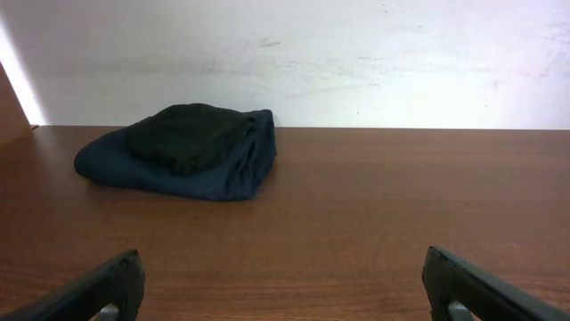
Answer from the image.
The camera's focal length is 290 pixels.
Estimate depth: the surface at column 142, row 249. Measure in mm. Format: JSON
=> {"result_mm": 323}
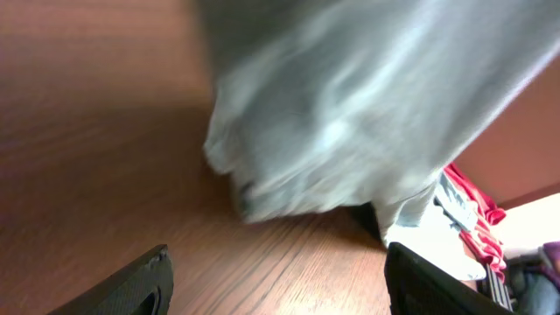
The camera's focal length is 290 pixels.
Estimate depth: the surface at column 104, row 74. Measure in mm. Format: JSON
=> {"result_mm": 235}
